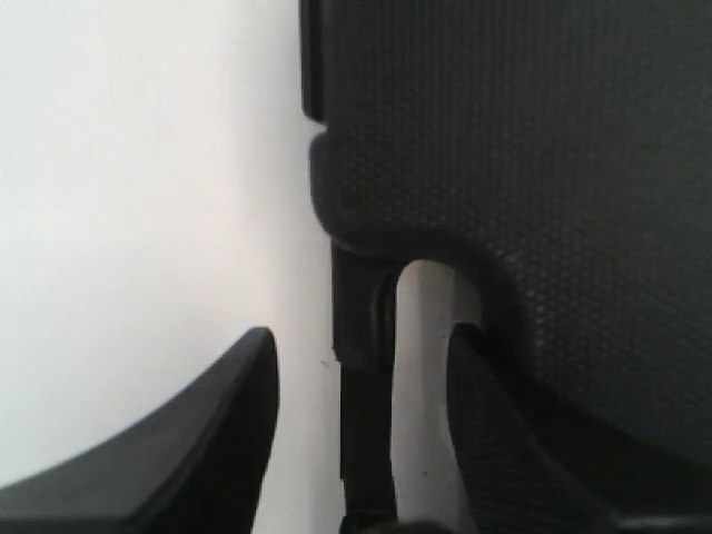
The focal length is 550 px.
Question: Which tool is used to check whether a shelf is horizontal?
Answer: A spirit level

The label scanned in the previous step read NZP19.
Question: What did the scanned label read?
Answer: The scanned label read NZP19.

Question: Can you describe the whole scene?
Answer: A large black piece with a dotted texture and rounded edges fills the upper right, and a narrow dark post extends down from it. Two dark gripper fingers come in from the lower left and lower right, on either side of the post. The background is plain and pale, and the image is slightly blurry.

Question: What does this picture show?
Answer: It is a close-up of a black object with a textured surface and a narrow dark post, seen between two dark gripper fingers against a pale background.

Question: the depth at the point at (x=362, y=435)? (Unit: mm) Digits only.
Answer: 149

